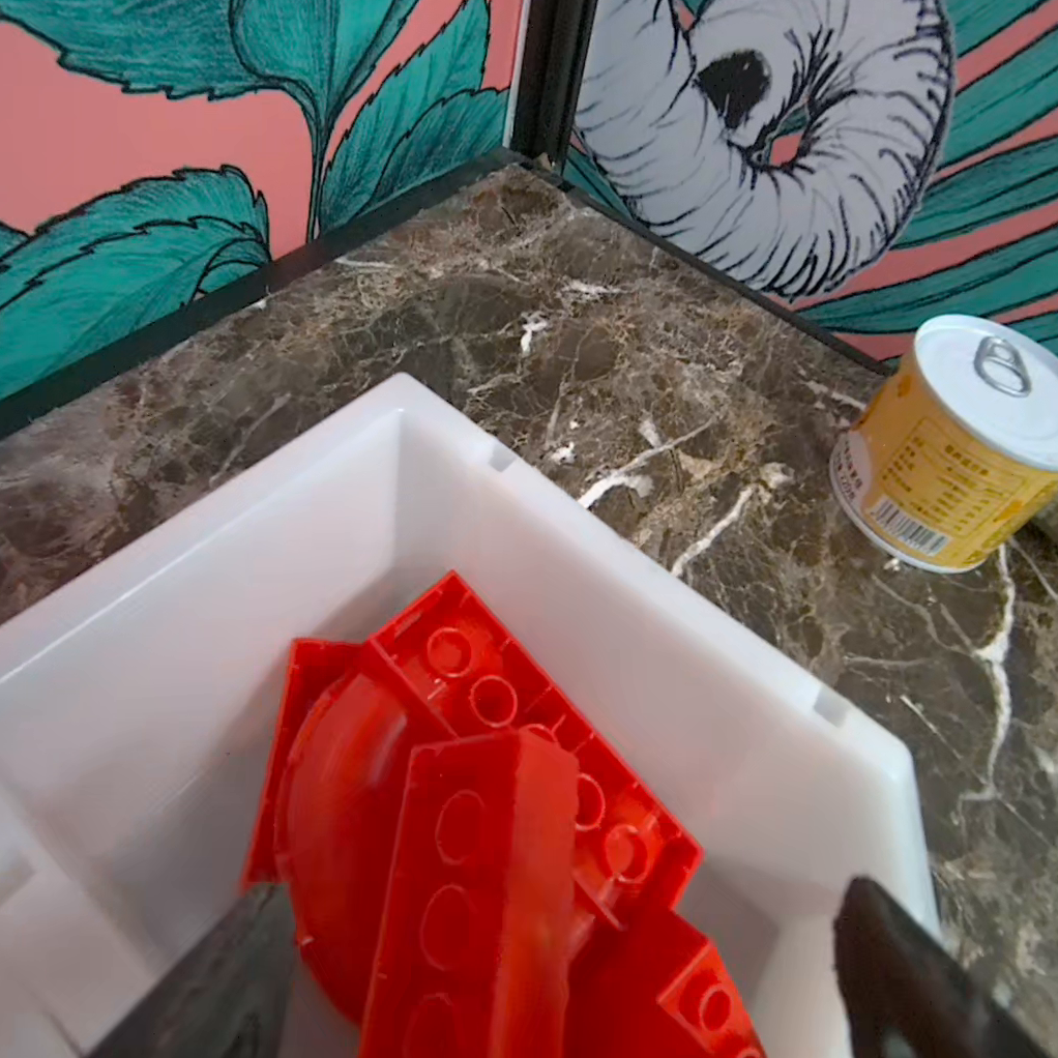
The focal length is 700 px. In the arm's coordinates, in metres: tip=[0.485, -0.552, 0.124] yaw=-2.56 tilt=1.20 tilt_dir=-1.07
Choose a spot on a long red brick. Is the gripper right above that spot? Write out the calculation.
Long red brick: pixel (476, 889)
Going straight down, the gripper lands at: (526, 969)
Gap right in the picture ≈ -0.010 m
Gap up in the picture ≈ 0.011 m
Picture right, in the arm's axes = (cos(yaw), sin(yaw)) = (cos(-2.56), sin(-2.56)) = (-0.836, -0.549)
Picture up, in the arm's axes = (-sin(yaw), cos(yaw)) = (0.549, -0.836)
Move = gap right × picture right + gap up × picture up = -0.010 × (-0.836, -0.549) + 0.011 × (0.549, -0.836) = (0.014, -0.004) m
New position = tip + move = (0.485, -0.552) + (0.014, -0.004) = (0.499, -0.556) m
Length of the move = √(0.014² + (-0.004)²) = 0.015 m
Lined up (within 0.02 m)? 0.015 < 0.02, so yes
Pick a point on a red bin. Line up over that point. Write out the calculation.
Red bin: pixel (336, 436)
Going straight down, the gripper lands at: (526, 969)
Gap right in the picture ≈ -0.049 m
Gap up in the picture ≈ 0.092 m
Picture right, in the arm's axes = (cos(yaw), sin(yaw)) = (cos(-2.56), sin(-2.56)) = (-0.836, -0.549)
Picture up, in the arm's axes = (-sin(yaw), cos(yaw)) = (0.549, -0.836)
Move = gap right × picture right + gap up × picture up = -0.049 × (-0.836, -0.549) + 0.092 × (0.549, -0.836) = (0.091, -0.050) m
New position = tip + move = (0.485, -0.552) + (0.091, -0.050) = (0.576, -0.602) m
Length of the move = √(0.091² + (-0.050)²) = 0.104 m
Lined up before moving (within 0.02 m)? 0.104 ≥ 0.02, so no
